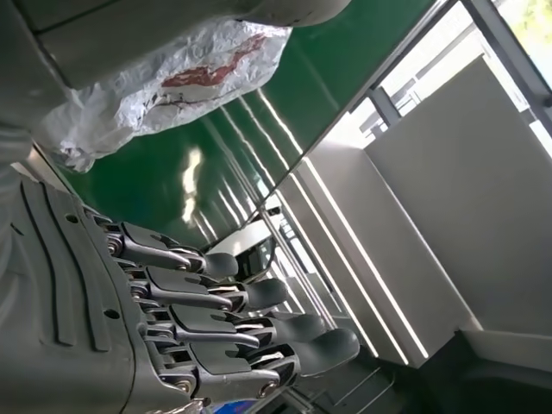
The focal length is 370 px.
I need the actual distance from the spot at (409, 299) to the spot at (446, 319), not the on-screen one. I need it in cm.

39.1 centimetres

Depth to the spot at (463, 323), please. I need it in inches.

137.0 inches

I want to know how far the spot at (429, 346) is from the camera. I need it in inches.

135.9 inches

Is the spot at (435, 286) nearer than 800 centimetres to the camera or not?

yes

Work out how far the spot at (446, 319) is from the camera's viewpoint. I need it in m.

3.487 metres

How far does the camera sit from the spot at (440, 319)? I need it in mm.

3489 millimetres

